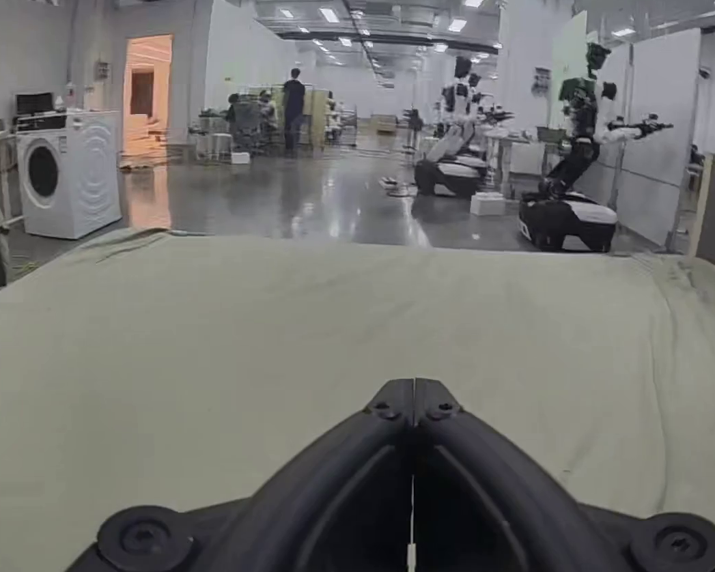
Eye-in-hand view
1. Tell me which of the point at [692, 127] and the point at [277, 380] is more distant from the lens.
point at [692, 127]
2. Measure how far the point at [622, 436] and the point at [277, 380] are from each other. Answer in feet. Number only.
1.5
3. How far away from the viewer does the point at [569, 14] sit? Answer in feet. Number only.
14.9
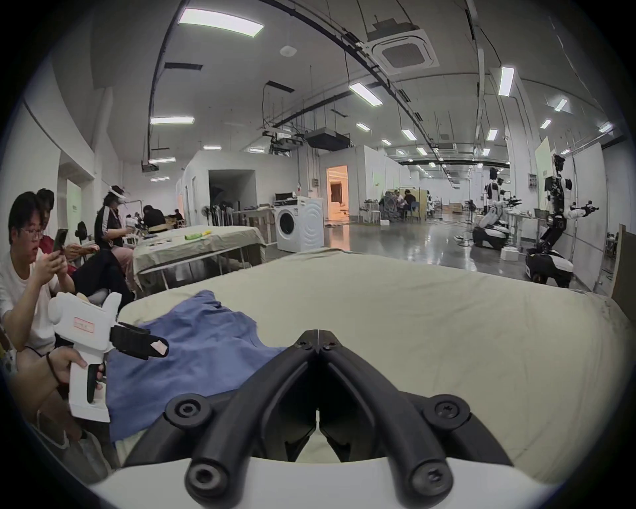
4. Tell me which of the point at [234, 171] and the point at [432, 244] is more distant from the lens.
point at [234, 171]
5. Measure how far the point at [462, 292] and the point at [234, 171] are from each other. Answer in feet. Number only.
25.1
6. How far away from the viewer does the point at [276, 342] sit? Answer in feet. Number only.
1.2
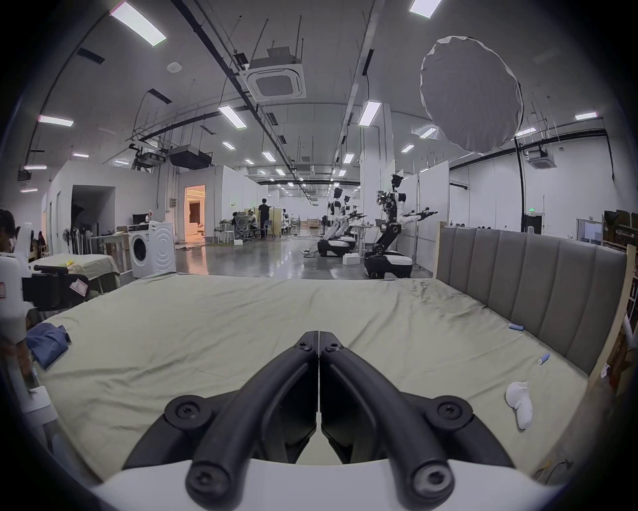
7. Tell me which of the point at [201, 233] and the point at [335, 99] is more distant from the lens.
point at [201, 233]
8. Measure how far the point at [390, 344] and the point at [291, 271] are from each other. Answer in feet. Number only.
9.0
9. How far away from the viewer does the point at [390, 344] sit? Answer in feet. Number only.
1.6
